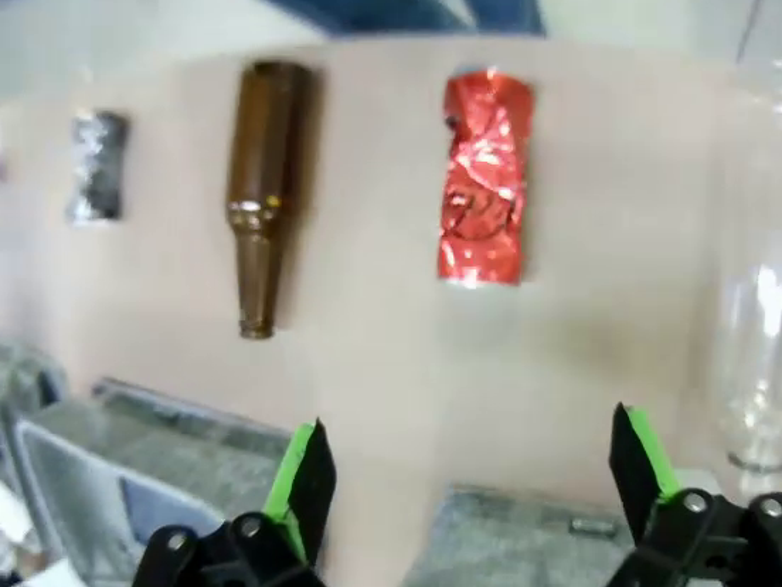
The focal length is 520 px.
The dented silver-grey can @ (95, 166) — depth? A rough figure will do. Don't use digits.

thirty-seven centimetres

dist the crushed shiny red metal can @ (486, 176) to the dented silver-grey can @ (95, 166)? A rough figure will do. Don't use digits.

thirty-six centimetres

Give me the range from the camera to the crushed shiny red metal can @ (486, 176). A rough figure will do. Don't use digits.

twenty-eight centimetres

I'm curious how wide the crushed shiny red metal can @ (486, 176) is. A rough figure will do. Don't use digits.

four centimetres

